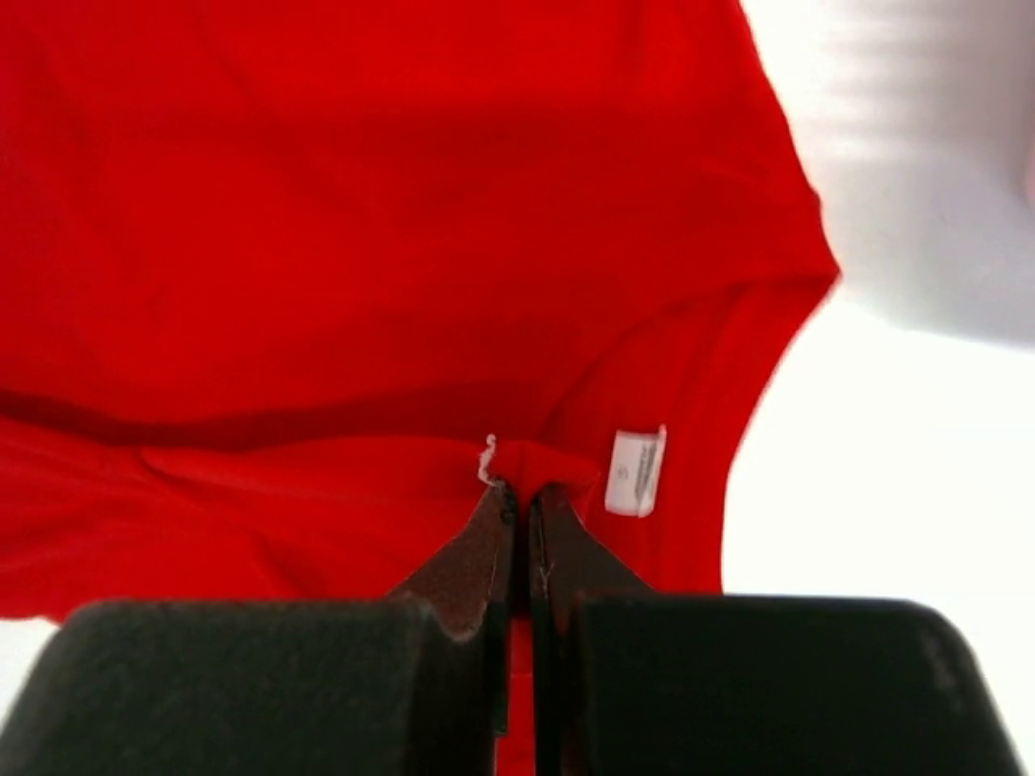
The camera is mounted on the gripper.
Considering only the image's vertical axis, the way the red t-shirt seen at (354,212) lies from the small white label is up.
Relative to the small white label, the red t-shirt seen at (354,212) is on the left in the image.
